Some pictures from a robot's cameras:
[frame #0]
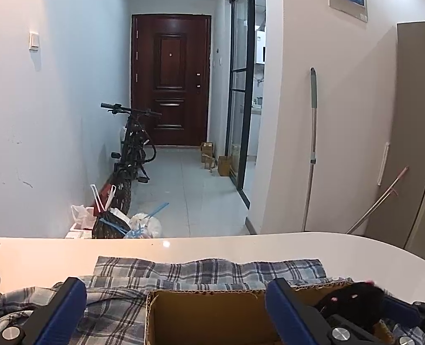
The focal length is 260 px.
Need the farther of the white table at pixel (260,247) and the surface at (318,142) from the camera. surface at (318,142)
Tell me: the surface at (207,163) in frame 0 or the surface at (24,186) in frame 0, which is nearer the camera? surface at (24,186) in frame 0
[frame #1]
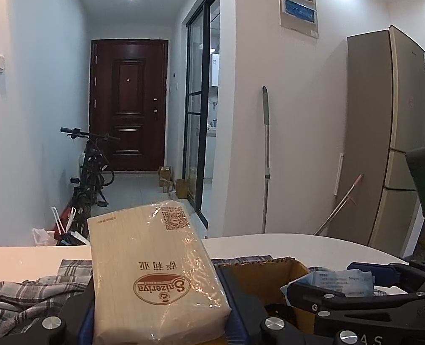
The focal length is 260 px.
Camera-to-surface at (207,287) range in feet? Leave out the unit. 0.3
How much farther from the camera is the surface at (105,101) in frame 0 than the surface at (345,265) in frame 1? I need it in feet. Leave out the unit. 6.1
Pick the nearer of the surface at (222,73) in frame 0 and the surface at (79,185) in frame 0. surface at (79,185) in frame 0
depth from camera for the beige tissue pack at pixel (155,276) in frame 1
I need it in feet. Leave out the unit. 0.3
